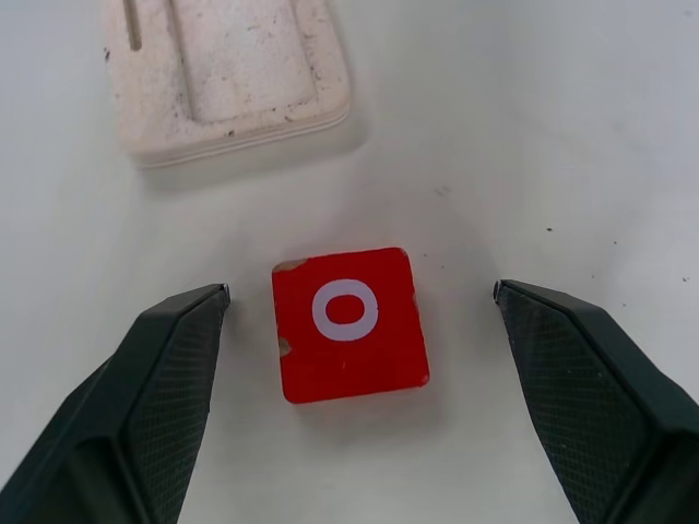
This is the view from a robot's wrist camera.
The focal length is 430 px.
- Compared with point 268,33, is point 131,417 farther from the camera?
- No
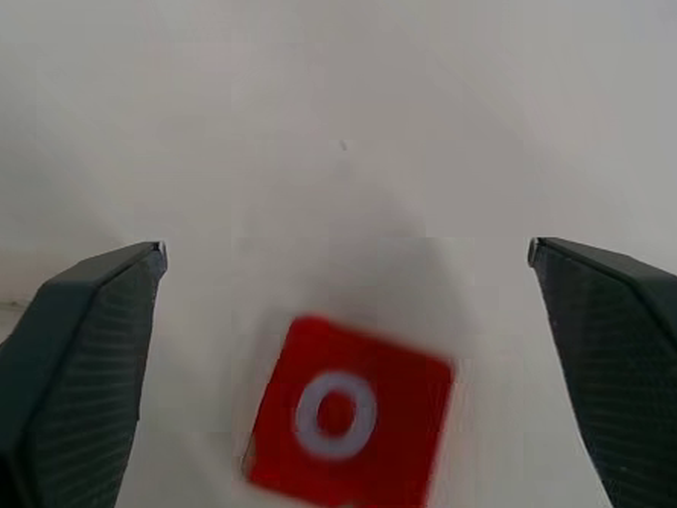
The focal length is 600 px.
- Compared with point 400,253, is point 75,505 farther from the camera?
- No
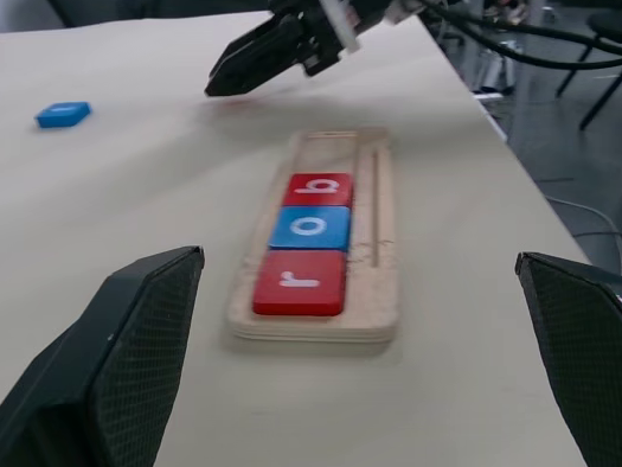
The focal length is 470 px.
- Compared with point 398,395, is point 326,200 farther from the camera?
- Yes
